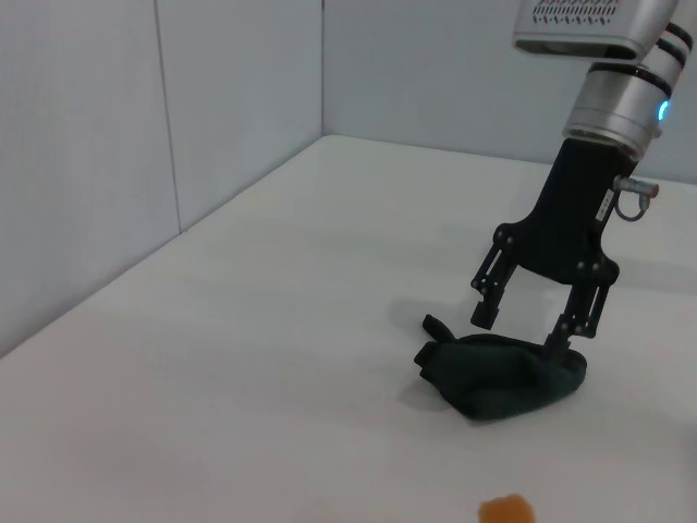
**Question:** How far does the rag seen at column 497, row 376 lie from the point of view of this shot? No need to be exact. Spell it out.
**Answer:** Four hundred eighty-six millimetres.

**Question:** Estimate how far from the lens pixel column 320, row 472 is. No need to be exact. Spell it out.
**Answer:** Four hundred thirty-three millimetres.

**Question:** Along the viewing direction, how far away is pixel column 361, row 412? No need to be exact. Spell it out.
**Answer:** Four hundred eighty-five millimetres.

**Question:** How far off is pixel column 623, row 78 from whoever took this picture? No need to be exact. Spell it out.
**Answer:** Four hundred thirty-six millimetres.

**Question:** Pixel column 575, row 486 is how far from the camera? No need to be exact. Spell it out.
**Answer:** Four hundred thirty-one millimetres.

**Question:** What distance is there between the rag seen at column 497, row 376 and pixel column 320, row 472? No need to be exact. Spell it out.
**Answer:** One hundred forty-eight millimetres.

